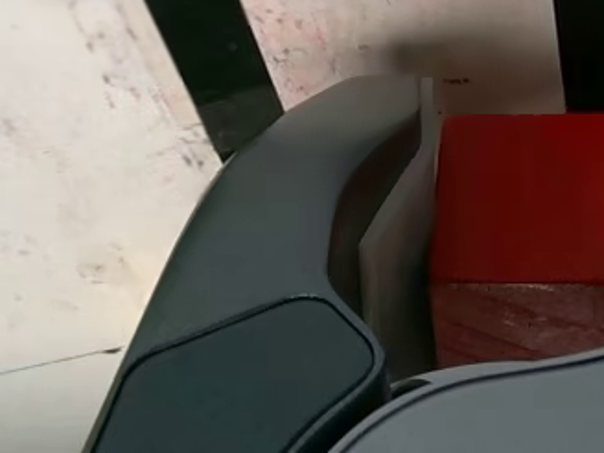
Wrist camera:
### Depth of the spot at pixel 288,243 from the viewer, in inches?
3.3 inches

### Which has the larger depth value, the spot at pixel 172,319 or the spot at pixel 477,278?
the spot at pixel 477,278

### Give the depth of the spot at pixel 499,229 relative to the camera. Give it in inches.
4.3 inches

